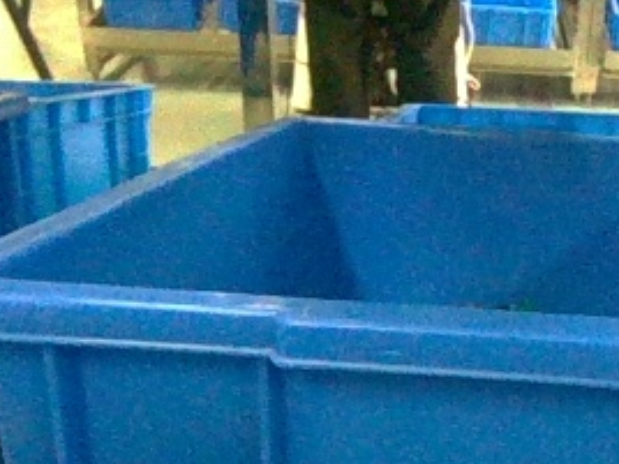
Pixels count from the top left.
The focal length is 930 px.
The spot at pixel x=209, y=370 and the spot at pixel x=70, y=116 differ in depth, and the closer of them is the spot at pixel x=209, y=370.
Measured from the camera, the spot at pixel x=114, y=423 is 30.5 centimetres away.
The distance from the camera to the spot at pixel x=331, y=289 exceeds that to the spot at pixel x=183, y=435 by 46.4 centimetres.
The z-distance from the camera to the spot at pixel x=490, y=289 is 74.0 centimetres.
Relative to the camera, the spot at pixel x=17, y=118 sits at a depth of 81.7 centimetres.
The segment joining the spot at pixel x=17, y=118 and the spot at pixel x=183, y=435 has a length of 57.3 centimetres.
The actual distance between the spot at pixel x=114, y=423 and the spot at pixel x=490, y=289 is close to 48.3 centimetres.
